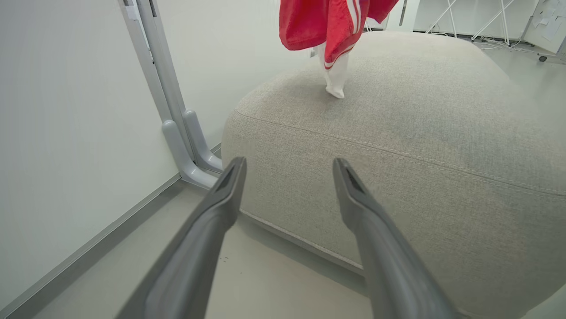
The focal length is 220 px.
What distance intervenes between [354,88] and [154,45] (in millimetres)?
432

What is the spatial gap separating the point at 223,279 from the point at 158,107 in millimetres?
412

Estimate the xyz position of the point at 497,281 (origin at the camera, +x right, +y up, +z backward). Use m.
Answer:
(0.258, -0.154, -0.245)

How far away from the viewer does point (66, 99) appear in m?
0.35

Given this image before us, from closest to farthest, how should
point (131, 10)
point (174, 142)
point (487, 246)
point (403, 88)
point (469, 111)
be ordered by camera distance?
point (487, 246) < point (469, 111) < point (403, 88) < point (131, 10) < point (174, 142)

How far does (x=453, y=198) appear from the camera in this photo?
238 mm

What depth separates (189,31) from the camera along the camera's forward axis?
52.1 cm

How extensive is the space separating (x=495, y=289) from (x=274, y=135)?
346 millimetres

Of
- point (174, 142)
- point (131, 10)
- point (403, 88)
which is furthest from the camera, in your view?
point (174, 142)

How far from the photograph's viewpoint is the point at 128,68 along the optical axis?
42.6cm

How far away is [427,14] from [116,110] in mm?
3466

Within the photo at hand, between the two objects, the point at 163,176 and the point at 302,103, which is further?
the point at 163,176

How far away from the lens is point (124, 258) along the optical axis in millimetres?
478

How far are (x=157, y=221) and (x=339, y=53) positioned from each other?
0.58m

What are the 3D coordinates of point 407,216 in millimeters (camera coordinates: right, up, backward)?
(152, -77, -263)

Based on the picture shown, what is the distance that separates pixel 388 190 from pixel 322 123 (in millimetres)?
123

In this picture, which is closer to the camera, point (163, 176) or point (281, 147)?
point (281, 147)

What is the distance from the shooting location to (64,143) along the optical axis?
361 millimetres

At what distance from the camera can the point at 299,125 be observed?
0.32 meters

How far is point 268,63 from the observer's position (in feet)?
2.82

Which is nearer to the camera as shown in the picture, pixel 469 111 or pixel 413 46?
pixel 469 111

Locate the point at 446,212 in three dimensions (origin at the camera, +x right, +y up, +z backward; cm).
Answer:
(18.7, -6.7, -24.3)

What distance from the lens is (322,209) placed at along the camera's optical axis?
1.061ft
